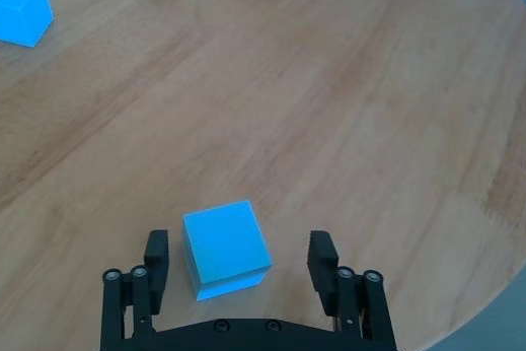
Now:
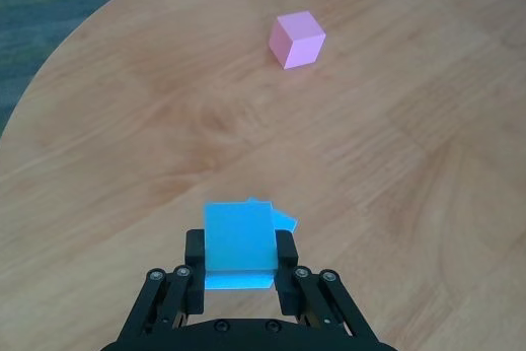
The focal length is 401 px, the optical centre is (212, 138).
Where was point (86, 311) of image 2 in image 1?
out of view
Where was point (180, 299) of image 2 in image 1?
on the gripper
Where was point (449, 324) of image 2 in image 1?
[201, 51]
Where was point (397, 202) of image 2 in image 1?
out of view
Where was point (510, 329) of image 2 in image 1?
[251, 47]
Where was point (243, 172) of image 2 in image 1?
out of view
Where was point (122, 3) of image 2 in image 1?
out of view
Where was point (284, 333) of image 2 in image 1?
on the gripper
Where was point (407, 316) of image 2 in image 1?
[164, 51]
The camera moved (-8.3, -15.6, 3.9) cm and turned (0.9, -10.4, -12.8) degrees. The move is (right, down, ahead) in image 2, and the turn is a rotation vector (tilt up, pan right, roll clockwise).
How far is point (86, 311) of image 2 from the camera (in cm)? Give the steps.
Same point in image 1: out of view, so can't triangulate
Depth by eye ≈ 21.5 cm
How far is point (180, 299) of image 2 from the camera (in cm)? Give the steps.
Same point in image 1: it moves with the camera, so can't triangulate
Depth by eye ≈ 12.8 cm
